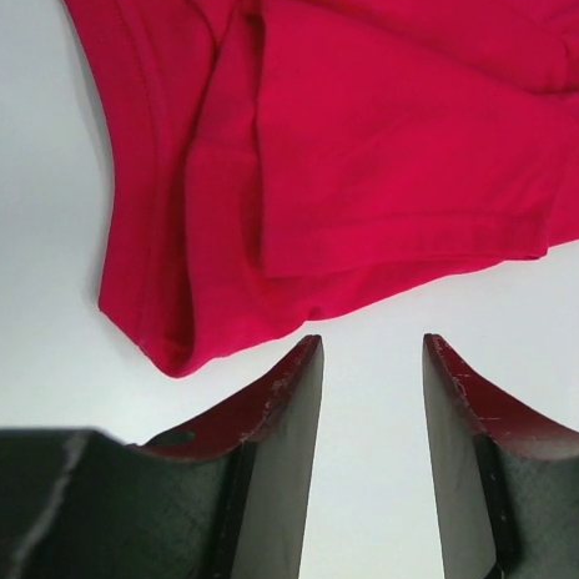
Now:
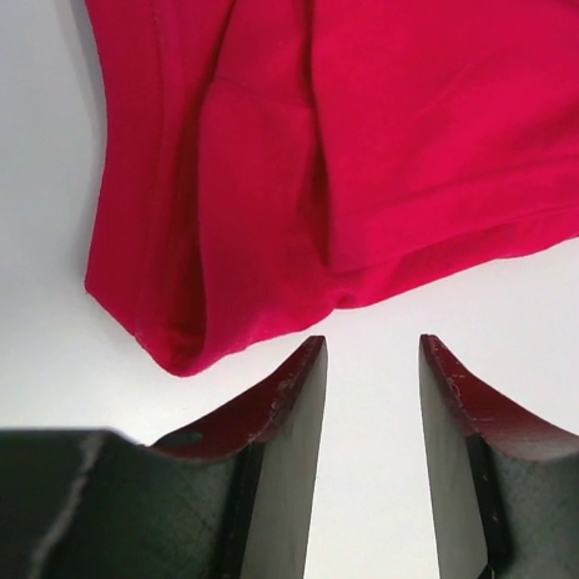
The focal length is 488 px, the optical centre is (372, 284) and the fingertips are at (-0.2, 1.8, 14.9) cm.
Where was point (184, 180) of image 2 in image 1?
[175, 218]
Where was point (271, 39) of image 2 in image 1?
[236, 104]
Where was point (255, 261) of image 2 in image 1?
[235, 280]
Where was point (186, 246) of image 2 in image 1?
[178, 271]
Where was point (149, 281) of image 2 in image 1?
[148, 299]
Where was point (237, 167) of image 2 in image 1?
[215, 204]
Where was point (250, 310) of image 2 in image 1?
[233, 321]
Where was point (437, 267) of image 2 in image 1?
[395, 282]
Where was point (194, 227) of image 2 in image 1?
[183, 255]
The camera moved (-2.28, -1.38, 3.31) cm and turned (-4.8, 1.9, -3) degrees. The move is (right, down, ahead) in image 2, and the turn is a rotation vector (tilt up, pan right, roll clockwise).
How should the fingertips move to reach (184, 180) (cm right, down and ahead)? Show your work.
Match in image 1: (175, 218)
Lens distortion: small
With the camera's turn undone = (175, 218) rotated by (4.8, -1.9, 3) degrees = (158, 164)
Disparity in x = 158 - 184 = -26 px
Pixels from centre = 158 - 372 = -214 px
Depth = (focal length × move right - pixels from centre × move ahead) / disparity = (488 × (-2.28) - (-214) × 3.31) / (-26) = (-1112.64 - (-708.34)) / (-26) = -404.3 / (-26) = 15.6 cm
Right of the camera = (x - centre x) × depth / focal length = (184 - 372) × 15.6 / 488 = -6.0 cm
Down from the camera = (y - centre y) × depth / focal length = (180 - 284) × 15.6 / 488 = -3.3 cm
From the fingertips = (right, down, depth) - fingertips = (-6.0, -3.3, 15.6) - (-0.2, 1.8, 14.9) = (-5.8, -5.1, 0.7) cm
Between the fingers? no
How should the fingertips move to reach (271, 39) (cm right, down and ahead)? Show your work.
Match in image 1: (236, 104)
Lens distortion: small
With the camera's turn undone = (236, 104) rotated by (4.8, -1.9, 3) degrees = (224, 46)
Disparity in x = 224 - 271 = -47 px
Pixels from centre = 224 - 372 = -148 px
Depth = (focal length × move right - pixels from centre × move ahead) / disparity = (488 × (-2.28) - (-148) × 3.31) / (-47) = (-1112.64 - (-489.88)) / (-47) = -622.76 / (-47) = 13.3 cm
Right of the camera = (x - centre x) × depth / focal length = (271 - 372) × 13.3 / 488 = -2.8 cm
Down from the camera = (y - centre y) × depth / focal length = (39 - 284) × 13.3 / 488 = -6.7 cm
From the fingertips = (right, down, depth) - fingertips = (-2.8, -6.7, 13.3) - (-0.2, 1.8, 14.9) = (-2.6, -8.5, -1.6) cm
Between the fingers? no
